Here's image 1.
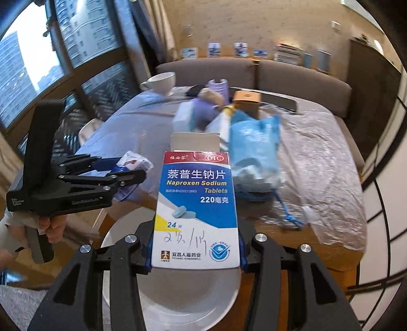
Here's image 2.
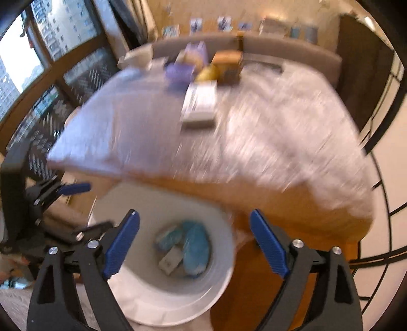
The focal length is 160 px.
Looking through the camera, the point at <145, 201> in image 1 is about 23.1cm away.
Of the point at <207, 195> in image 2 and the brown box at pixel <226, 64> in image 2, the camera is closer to the point at <207, 195> in image 2.
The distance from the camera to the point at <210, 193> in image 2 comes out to 16.4cm.
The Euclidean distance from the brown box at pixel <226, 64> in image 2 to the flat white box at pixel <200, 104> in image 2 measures 13.1cm.
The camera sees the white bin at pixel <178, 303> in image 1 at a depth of 13.4cm.
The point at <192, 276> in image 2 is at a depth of 35.2cm.
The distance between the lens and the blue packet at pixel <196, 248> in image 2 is 38.0cm.
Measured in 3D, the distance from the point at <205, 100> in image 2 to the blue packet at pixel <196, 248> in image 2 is 34.8cm.
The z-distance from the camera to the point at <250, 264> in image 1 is 6.4cm.
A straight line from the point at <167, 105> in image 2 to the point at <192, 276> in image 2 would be 41.1cm long.
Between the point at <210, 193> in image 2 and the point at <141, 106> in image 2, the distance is 22.5cm.
